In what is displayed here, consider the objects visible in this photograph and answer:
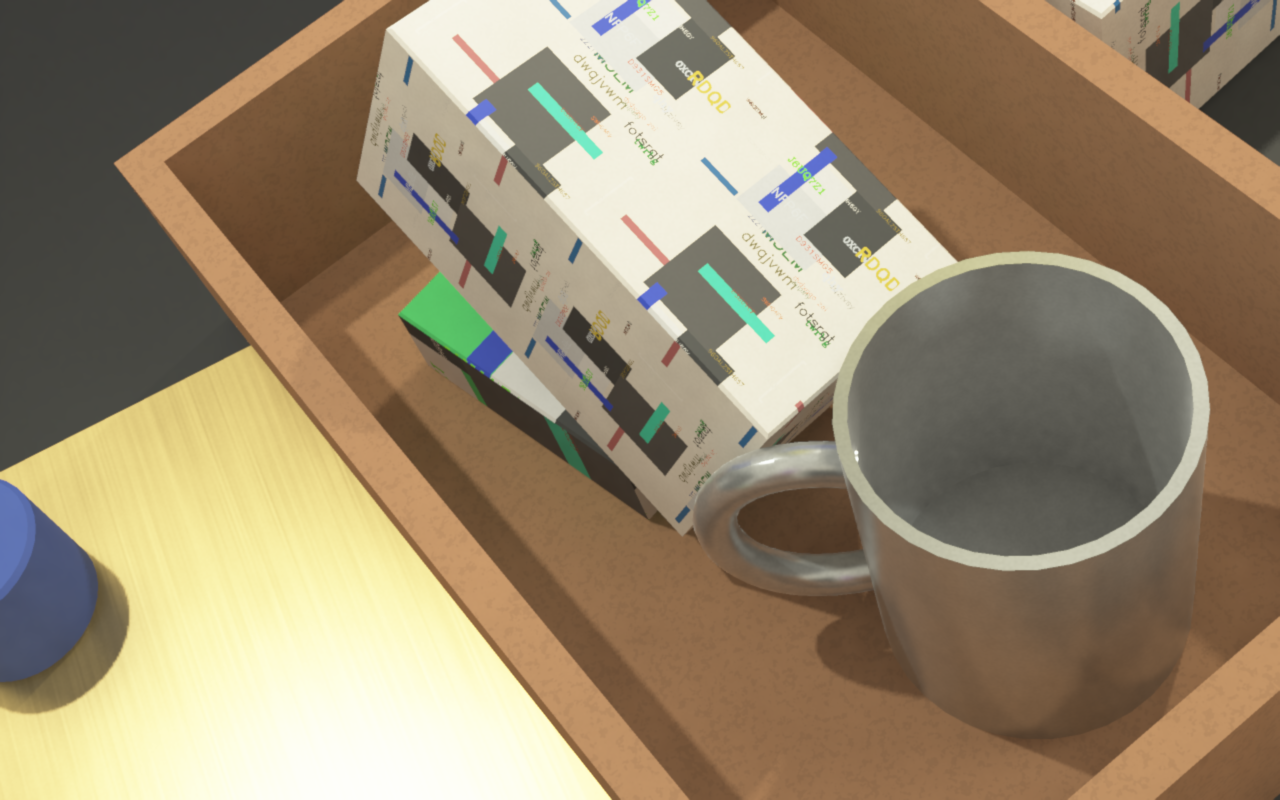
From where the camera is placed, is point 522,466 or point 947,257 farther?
point 522,466

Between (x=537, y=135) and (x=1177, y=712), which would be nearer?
(x=1177, y=712)

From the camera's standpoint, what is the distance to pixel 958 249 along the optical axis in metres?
0.499

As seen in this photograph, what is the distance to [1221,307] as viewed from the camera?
0.447 metres

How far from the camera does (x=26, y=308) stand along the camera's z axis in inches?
22.38

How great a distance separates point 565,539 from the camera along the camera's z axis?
0.480 metres

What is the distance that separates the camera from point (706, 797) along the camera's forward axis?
0.435m

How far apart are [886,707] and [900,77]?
0.185 metres

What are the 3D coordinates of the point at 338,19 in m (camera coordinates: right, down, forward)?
(-0.082, -0.103, 0.495)

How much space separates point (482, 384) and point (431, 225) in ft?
0.190

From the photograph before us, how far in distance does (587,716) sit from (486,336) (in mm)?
141

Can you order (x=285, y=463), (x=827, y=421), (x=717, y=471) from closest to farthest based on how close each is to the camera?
1. (x=717, y=471)
2. (x=827, y=421)
3. (x=285, y=463)

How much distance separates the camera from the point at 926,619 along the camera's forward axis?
38.7 centimetres

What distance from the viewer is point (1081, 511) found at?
447 mm

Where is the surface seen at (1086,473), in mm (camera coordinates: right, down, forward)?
(111, 18, 452)

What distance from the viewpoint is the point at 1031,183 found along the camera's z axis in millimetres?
491

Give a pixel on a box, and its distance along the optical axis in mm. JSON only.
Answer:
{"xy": [638, 220], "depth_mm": 397}

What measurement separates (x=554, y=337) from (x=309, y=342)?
0.196 feet
